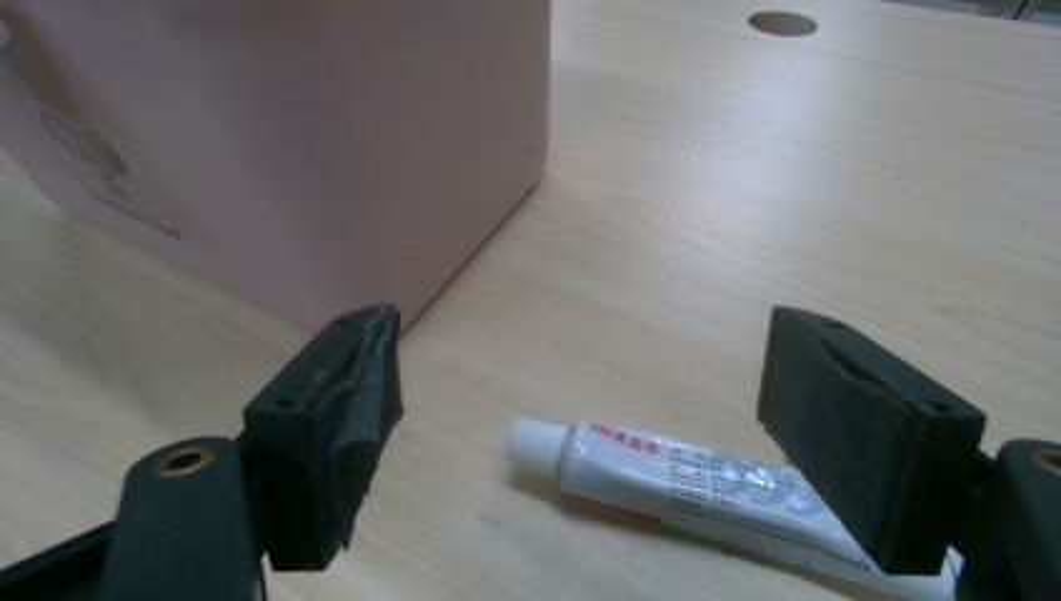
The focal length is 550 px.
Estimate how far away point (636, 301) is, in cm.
22.0
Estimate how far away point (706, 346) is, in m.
0.20
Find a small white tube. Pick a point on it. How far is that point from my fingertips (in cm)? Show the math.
Where the fingertips would meet: at (572, 332), depth ≈ 11.2 cm
Small white tube: at (701, 484), depth ≈ 14.7 cm
Forward = object depth - fingertip depth = 14.7 - 11.2 = 3.5 cm
Right of the fingertips ≈ 3.8 cm
Down from the fingertips ≈ 4.3 cm
Distance = √(forward² + right² + down²) = √(3.5² + 3.8² + 4.3²) = 6.7 cm
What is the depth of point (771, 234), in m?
0.25
